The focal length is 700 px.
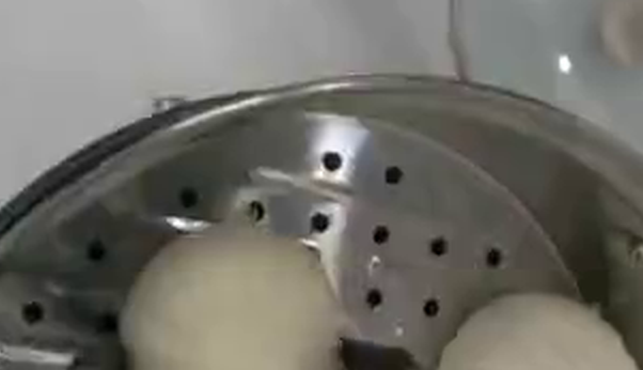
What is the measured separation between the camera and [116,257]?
0.221 meters

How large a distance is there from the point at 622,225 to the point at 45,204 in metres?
0.185

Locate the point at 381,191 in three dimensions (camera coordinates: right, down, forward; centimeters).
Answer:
(2.1, 0.2, 25.8)

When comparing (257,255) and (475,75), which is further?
(475,75)

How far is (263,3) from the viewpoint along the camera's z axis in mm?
395

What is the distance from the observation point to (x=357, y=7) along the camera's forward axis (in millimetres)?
417

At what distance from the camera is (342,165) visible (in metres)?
0.252

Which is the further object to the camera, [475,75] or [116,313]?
[475,75]

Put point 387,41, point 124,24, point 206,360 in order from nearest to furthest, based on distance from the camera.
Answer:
point 206,360
point 124,24
point 387,41

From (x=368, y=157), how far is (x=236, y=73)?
0.521 feet

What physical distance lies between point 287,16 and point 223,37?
0.131ft

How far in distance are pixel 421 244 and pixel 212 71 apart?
0.175 m

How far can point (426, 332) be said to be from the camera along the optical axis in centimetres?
26.9

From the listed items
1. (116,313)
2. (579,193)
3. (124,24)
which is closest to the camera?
(116,313)

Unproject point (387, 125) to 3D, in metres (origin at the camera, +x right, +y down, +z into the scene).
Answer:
(0.022, -0.021, 0.255)

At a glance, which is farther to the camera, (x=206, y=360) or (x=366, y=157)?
(x=366, y=157)

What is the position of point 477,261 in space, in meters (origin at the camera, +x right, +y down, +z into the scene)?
(0.058, 0.029, 0.275)

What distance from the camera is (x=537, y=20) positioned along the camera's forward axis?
1.516 ft

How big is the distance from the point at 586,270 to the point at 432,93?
0.418 feet

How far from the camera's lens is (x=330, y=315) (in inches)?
7.81

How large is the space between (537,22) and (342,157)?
0.262 meters

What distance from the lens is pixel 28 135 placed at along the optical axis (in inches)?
13.65

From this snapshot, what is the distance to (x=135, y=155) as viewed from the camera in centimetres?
15.8
